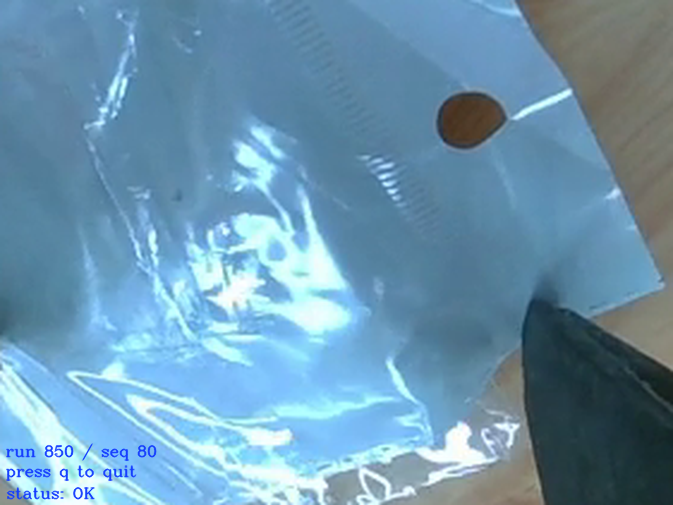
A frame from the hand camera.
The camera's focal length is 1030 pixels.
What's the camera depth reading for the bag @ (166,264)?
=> 13.6 cm
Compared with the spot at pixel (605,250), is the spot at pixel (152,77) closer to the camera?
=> yes
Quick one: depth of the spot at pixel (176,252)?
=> 13.5 cm
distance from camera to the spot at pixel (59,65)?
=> 12.1 cm
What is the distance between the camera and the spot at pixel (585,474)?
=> 12.5 cm
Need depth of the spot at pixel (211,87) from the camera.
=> 12.2 cm
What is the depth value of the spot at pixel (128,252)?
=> 13.5 cm
